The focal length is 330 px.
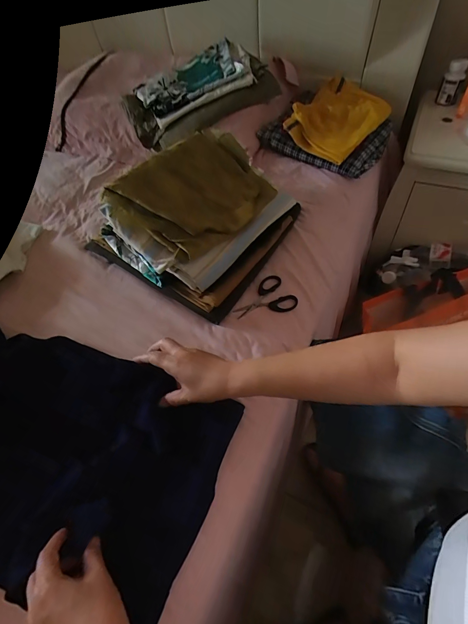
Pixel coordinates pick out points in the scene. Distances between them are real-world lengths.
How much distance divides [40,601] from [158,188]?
49.0 cm

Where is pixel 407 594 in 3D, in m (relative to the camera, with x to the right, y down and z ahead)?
(0.178, 0.291, 0.342)

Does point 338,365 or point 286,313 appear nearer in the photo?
point 338,365

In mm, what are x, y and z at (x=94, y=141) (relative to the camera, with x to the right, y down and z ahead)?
(-318, -389, 757)

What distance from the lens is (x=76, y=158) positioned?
2.400ft

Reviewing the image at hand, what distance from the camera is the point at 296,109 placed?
2.388 feet

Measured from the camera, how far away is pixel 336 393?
369mm

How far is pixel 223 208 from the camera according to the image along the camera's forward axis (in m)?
0.52

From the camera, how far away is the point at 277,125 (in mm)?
740

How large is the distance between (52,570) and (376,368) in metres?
0.36

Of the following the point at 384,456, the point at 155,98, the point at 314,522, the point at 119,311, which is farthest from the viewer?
the point at 314,522

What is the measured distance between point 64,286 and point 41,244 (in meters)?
0.12

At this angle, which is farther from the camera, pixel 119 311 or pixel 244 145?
pixel 244 145

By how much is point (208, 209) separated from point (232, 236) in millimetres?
55

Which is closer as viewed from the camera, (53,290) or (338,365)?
(338,365)

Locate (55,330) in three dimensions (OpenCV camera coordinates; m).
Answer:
(-0.278, 0.028, 0.518)

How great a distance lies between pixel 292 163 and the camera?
74.6cm

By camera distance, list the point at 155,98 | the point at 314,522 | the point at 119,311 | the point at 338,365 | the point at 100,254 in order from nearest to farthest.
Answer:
the point at 338,365
the point at 119,311
the point at 100,254
the point at 155,98
the point at 314,522

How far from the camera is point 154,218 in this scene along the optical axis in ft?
1.60

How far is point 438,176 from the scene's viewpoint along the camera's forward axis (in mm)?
795

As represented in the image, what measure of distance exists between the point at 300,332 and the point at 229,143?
1.142 ft

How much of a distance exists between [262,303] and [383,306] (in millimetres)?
337

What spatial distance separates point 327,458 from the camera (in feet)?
1.60
